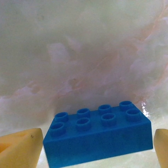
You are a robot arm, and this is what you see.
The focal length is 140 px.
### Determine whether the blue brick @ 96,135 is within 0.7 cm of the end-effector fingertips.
Nope.

